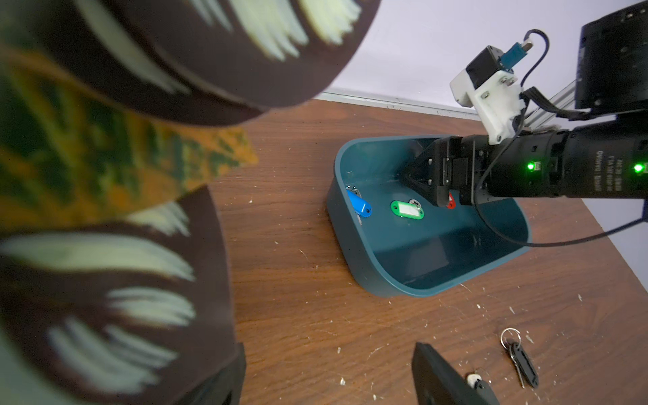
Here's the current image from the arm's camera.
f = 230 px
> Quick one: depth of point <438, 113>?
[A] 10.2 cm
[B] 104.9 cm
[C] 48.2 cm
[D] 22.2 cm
C
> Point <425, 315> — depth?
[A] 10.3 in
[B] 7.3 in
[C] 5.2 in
A
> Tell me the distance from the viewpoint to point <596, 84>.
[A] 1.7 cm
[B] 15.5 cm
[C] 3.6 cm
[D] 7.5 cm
B
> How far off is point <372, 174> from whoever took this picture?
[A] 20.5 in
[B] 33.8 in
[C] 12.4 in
C
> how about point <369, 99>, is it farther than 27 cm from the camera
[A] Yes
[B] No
A
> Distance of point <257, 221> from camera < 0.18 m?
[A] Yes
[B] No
B
